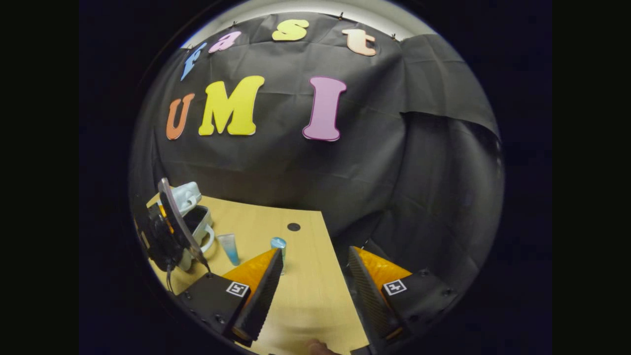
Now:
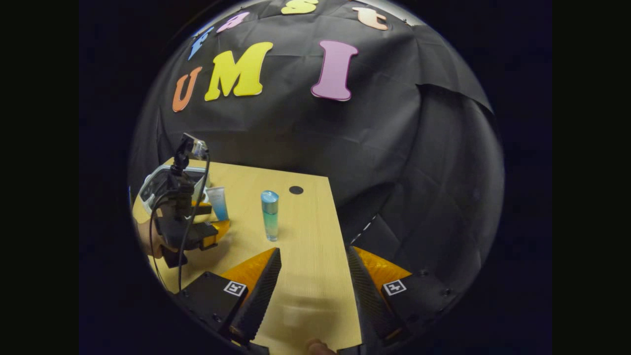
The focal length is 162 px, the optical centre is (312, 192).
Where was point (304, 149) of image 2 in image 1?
[298, 186]
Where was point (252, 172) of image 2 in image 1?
[250, 210]
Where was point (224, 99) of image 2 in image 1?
[218, 136]
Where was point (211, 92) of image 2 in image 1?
[205, 126]
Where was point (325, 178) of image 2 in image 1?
[319, 212]
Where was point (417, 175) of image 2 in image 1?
[404, 202]
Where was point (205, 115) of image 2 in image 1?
[200, 149]
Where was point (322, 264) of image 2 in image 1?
[327, 292]
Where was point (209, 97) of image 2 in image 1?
[203, 131]
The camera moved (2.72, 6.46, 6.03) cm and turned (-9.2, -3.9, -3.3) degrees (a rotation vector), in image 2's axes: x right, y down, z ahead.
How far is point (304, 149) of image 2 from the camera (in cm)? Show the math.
Match in image 1: (298, 186)
Lens distortion: too large to triangulate
Estimated depth ≈ 72.0 cm
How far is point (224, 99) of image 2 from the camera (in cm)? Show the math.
Match in image 1: (218, 136)
Lens distortion: too large to triangulate
Estimated depth ≈ 55.5 cm
